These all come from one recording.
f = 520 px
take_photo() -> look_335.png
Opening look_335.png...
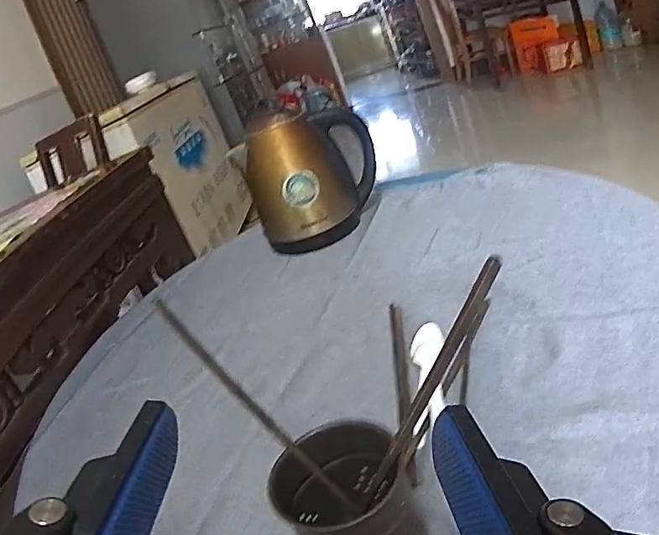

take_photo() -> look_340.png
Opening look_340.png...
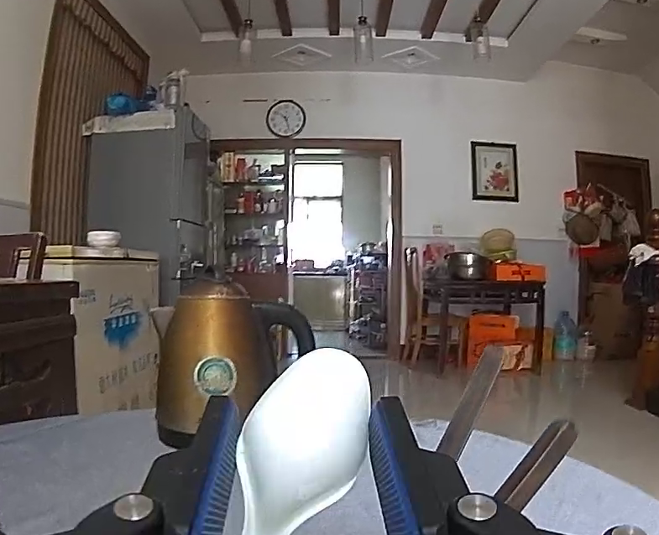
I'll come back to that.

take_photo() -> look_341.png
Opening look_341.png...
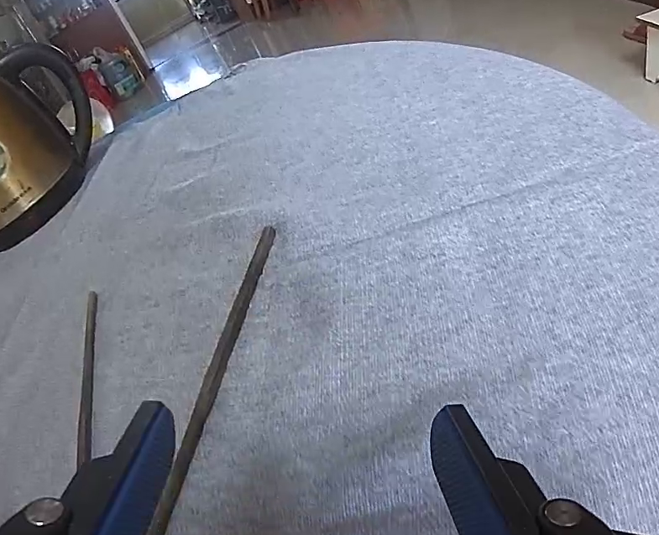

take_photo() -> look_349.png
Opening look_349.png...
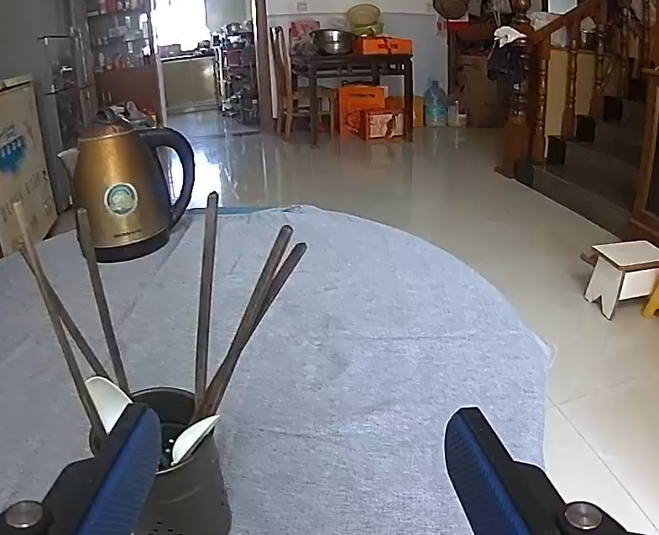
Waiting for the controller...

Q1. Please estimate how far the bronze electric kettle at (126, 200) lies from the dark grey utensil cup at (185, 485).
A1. 0.57 meters

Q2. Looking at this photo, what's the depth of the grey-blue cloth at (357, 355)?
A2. 0.53 meters

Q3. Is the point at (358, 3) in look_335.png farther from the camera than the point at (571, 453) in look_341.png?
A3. yes

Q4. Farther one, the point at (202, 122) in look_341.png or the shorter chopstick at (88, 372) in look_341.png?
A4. the point at (202, 122) in look_341.png

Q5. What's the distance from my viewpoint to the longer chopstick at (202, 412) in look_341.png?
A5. 0.23 meters

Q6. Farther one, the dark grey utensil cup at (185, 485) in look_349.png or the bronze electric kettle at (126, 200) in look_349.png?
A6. the bronze electric kettle

